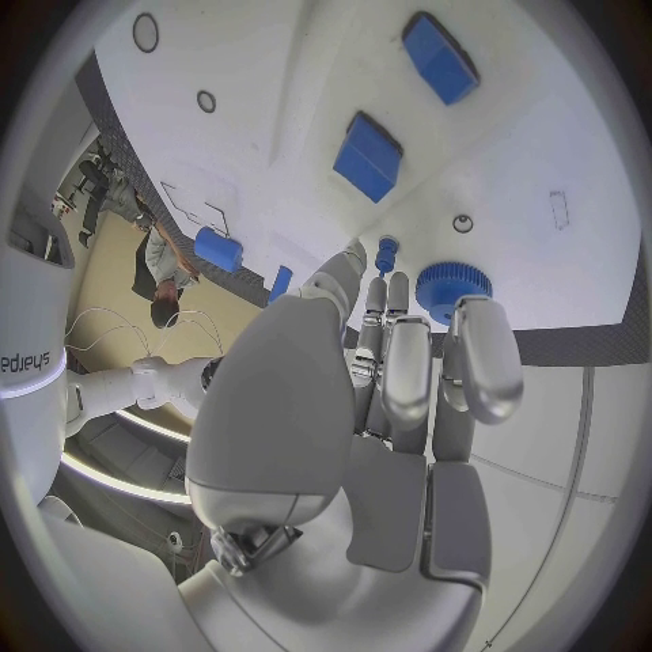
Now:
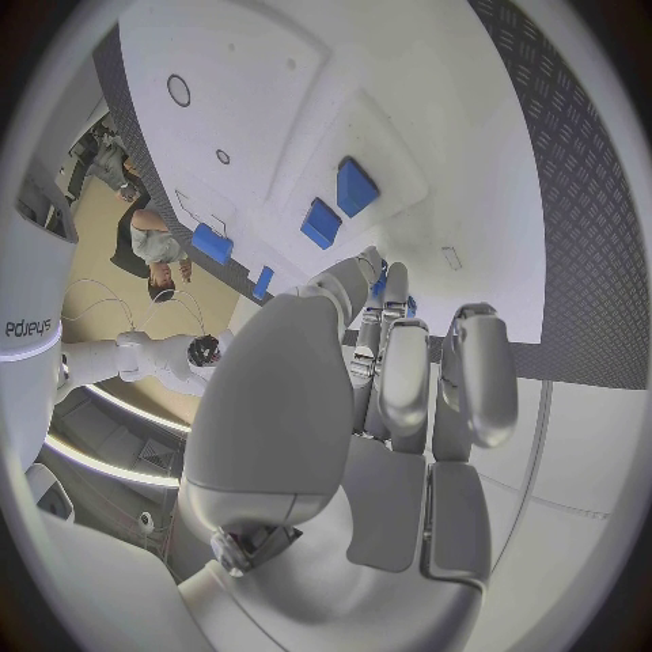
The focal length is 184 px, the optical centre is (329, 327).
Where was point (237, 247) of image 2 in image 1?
[246, 250]
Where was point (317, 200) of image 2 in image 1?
[361, 122]
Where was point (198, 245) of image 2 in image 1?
[202, 253]
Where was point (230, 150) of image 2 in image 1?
[216, 85]
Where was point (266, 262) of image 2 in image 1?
[282, 261]
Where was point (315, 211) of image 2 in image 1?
[362, 137]
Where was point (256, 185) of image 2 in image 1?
[257, 133]
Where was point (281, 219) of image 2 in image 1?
[299, 184]
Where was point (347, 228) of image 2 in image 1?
[410, 173]
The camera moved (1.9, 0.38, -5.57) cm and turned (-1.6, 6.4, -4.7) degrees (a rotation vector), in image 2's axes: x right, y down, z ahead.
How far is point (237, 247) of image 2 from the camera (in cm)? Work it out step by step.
Match in image 1: (246, 250)
Lens distortion: too large to triangulate
Depth by eye ≈ 25.6 cm
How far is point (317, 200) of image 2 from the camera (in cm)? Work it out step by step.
Match in image 1: (361, 122)
Lens distortion: too large to triangulate
Depth by eye ≈ 10.7 cm
